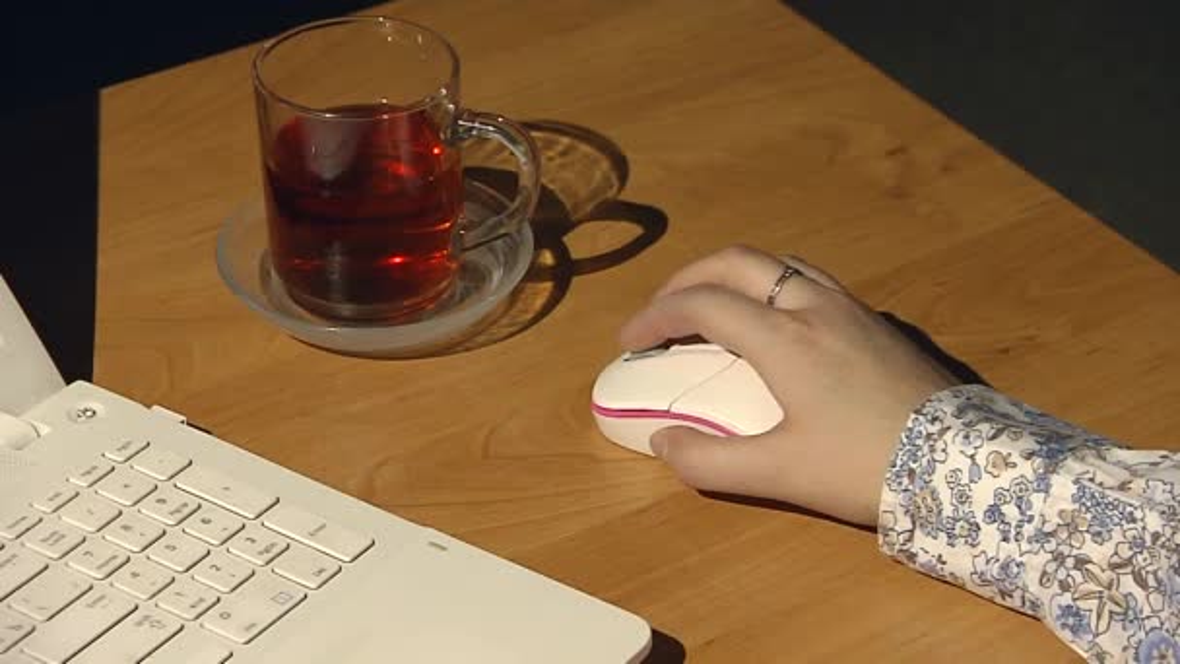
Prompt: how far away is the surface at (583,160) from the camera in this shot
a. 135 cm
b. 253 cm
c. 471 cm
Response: a

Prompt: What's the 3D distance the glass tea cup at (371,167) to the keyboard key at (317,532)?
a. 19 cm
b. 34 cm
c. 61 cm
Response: a

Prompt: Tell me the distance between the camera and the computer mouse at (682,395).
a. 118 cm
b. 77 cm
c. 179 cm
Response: a

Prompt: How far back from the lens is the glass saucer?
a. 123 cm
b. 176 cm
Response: a

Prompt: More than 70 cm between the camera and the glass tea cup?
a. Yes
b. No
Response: a

